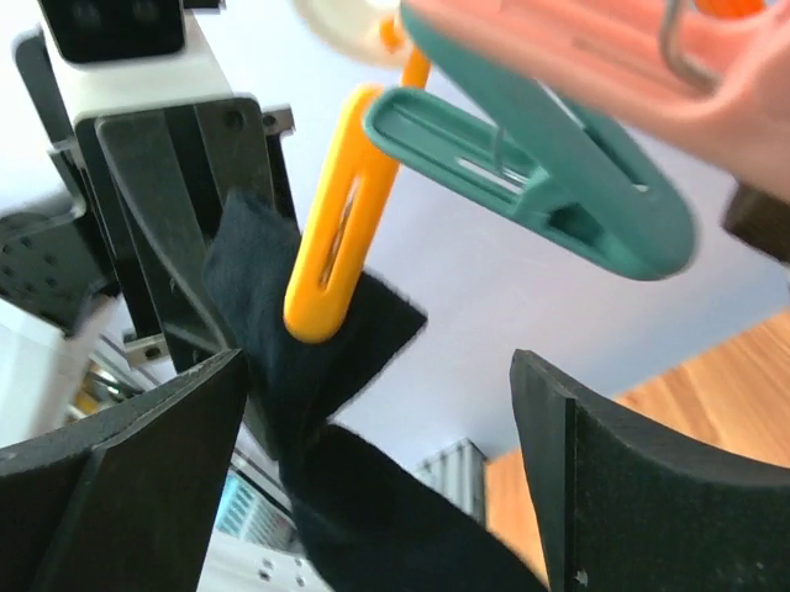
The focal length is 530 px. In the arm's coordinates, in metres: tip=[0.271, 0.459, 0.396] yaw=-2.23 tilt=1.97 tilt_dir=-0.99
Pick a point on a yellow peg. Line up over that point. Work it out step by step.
Yellow peg: at (331, 234)
Spot straight below the gripper: below the image
Error right in the image ≈ 0.019 m
Error up in the image ≈ -0.022 m (as if seen from straight overhead; perspective puts the point's pixel above the landing spot)
Image right, in the arm's axes = (cos(yaw), sin(yaw)) = (cos(-2.23), sin(-2.23)) = (-0.612, -0.790)
Image up, in the arm's axes = (-sin(yaw), cos(yaw)) = (0.790, -0.612)
Move = error right * image right + error up * image up = 0.019 * (-0.612, -0.790) + (-0.022) * (0.790, -0.612) = (-0.029, -0.002) m
New position = tip + move = (0.271, 0.459) + (-0.029, -0.002) = (0.242, 0.457) m
Distance to move = sqrt((-0.029)^2 + (-0.002)^2) = 0.029 m
Already lined up (within 0.02 m)? 0.029 >= 0.02, so no
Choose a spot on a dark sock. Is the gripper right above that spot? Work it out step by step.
Dark sock: at (300, 357)
Spot straight below the gripper: below the image
Error right in the image ≈ -0.009 m
Error up in the image ≈ -0.016 m (as if seen from straight overhead; perspective puts the point's pixel above the landing spot)
Image right, in the arm's axes = (cos(yaw), sin(yaw)) = (cos(-2.23), sin(-2.23)) = (-0.612, -0.790)
Image up, in the arm's axes = (-sin(yaw), cos(yaw)) = (0.790, -0.612)
Move = error right * image right + error up * image up = -0.009 * (-0.612, -0.790) + (-0.016) * (0.790, -0.612) = (-0.007, 0.017) m
New position = tip + move = (0.271, 0.459) + (-0.007, 0.017) = (0.264, 0.476) m
Distance to move = sqrt((-0.007)^2 + 0.017^2) = 0.018 m
Lined up (within 0.02 m)? 0.018 < 0.02, so yes
